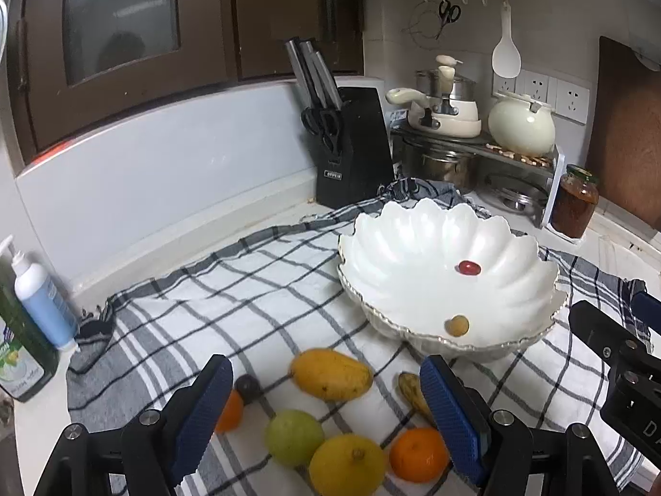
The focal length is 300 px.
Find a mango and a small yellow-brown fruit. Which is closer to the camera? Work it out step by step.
Mango: pixel (331, 373), depth ~ 25.4 cm
Small yellow-brown fruit: pixel (457, 325), depth ~ 30.6 cm
Depths: 25.4 < 30.6
Closer: mango
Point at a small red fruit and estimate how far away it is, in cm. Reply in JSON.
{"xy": [469, 268], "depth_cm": 37.9}
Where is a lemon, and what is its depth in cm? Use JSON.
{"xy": [348, 468], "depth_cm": 16.3}
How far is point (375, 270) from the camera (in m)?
0.39
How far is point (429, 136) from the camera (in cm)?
56.1
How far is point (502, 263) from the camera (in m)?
0.38
